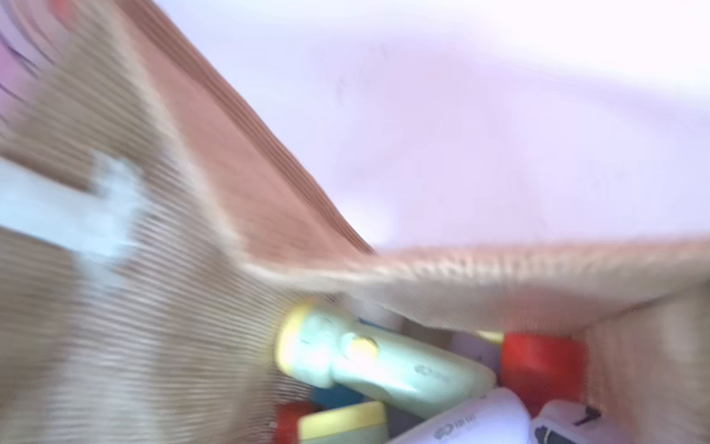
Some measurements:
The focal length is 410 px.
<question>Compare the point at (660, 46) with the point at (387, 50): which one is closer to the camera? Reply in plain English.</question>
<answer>The point at (660, 46).</answer>
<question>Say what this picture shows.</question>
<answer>A tan fabric bin or bag holds a pale green flashlight along with lavender, red and other colorful items, next to a pale, brightly lit surface.</answer>
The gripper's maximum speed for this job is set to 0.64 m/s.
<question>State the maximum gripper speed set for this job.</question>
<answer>0.64 m/s</answer>
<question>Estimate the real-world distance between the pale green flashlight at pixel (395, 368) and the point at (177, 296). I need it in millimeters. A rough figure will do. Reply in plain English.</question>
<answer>It comes to 107 mm.</answer>
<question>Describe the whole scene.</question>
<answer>The view looks down into a tan, woven-looking container with a pinkish-brown outer side. Inside are several colorful items, including a pale green flashlight with yellow parts, lavender objects and red pieces. A pale, brightly lit surface fills the upper right, and a whitish strip lies across the container's fabric at the left.</answer>
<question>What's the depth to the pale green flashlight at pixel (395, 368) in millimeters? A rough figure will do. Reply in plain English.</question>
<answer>Looks like 211 mm.</answer>
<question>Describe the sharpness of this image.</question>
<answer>Blurry and soft</answer>
